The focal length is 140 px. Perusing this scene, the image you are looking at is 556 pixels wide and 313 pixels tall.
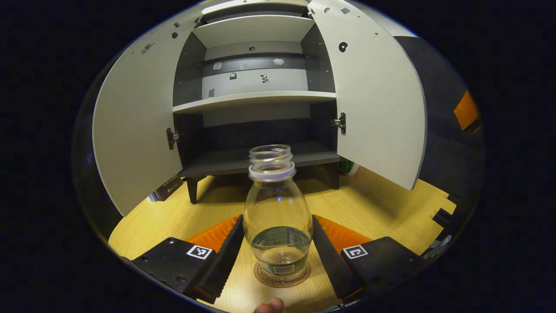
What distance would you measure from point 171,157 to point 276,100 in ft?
1.062

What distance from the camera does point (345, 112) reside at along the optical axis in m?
0.293

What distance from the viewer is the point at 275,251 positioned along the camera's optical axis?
0.100 m

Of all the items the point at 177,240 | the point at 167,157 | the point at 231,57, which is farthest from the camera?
the point at 231,57

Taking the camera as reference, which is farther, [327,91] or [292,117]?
[292,117]

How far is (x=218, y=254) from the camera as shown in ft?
0.225

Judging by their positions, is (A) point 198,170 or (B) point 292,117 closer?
(A) point 198,170

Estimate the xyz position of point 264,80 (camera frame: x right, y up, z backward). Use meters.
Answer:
(-0.055, 0.387, -0.516)

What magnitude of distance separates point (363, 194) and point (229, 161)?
1.362 ft

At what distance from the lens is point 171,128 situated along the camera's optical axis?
0.263 m

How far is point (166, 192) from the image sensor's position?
366mm

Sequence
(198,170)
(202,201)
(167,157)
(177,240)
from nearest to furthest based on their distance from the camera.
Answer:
(177,240) → (167,157) → (198,170) → (202,201)

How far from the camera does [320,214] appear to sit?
0.984 feet

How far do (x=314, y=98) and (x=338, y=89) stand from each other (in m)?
0.075

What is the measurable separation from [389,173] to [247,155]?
1.228ft

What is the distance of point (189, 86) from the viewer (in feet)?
1.153

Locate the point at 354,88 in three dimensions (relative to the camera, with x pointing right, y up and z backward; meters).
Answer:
(0.171, 0.177, -0.236)

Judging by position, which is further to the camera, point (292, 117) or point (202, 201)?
point (292, 117)

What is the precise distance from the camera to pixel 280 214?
103 millimetres

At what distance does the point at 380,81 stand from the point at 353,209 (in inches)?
13.29

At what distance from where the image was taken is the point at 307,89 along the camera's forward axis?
1.834 feet

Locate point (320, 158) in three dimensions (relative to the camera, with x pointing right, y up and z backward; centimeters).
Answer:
(11.4, 0.1, -35.0)

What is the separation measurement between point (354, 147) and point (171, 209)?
550 millimetres
